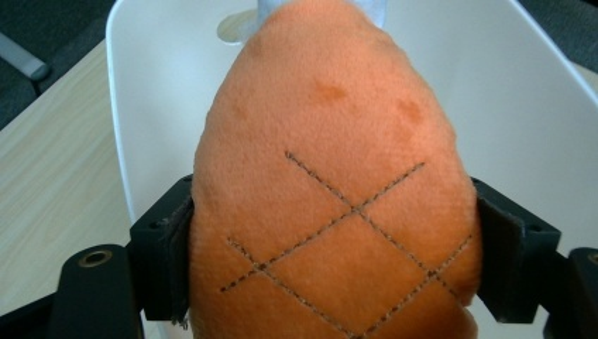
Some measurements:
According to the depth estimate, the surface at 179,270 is 7.0 centimeters from the camera.
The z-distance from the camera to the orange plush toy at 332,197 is 6.5 centimeters.
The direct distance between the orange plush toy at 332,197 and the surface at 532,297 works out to 5.1 centimeters.
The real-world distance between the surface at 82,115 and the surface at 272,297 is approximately 31.0 centimeters.
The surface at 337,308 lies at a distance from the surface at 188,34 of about 18.8 centimeters.
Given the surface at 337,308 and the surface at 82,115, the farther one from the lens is the surface at 82,115.
